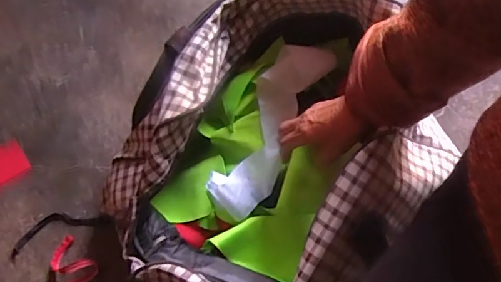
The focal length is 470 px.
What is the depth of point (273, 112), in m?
0.628
